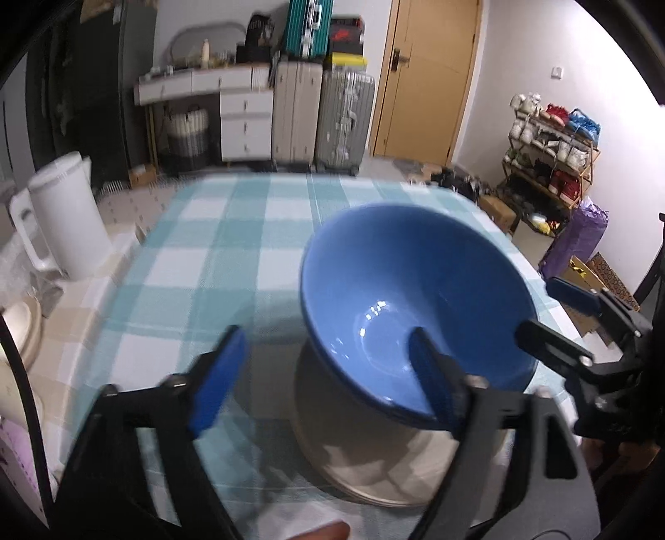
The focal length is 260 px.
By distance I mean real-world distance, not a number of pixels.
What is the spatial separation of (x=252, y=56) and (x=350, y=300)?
5.992ft

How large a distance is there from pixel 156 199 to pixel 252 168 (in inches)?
29.72

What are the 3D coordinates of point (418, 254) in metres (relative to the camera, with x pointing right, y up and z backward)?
(0.085, 0.004, -0.227)

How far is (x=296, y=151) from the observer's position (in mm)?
1714

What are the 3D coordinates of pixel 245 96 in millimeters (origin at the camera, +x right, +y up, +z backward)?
(-547, 1067, -1355)

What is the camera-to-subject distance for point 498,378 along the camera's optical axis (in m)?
0.135

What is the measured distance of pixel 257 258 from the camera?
1.163 feet

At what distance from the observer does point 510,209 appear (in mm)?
1479

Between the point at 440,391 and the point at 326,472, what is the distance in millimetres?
142

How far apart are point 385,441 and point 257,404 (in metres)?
0.119

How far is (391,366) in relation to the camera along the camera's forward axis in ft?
0.611

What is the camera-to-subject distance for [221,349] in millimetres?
89

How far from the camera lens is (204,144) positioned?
1578 mm

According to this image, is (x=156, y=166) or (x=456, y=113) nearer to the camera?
(x=156, y=166)

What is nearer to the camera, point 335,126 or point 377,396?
point 377,396

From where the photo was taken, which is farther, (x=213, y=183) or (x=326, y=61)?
(x=326, y=61)

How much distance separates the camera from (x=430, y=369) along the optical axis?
8.5 cm
